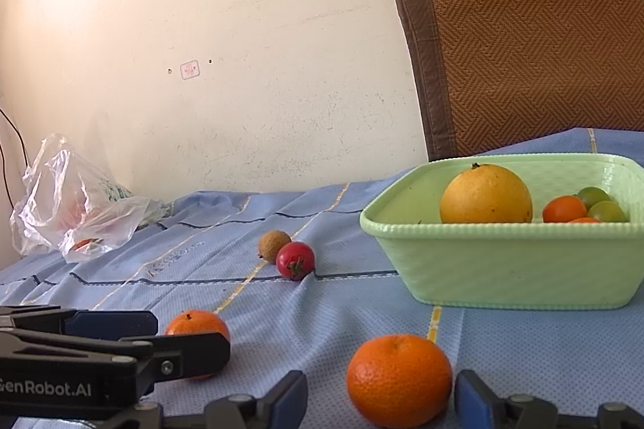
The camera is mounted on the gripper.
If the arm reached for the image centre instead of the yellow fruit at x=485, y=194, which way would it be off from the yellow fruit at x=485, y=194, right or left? left
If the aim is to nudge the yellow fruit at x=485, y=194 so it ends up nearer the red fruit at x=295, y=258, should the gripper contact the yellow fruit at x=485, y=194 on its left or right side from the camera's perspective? right
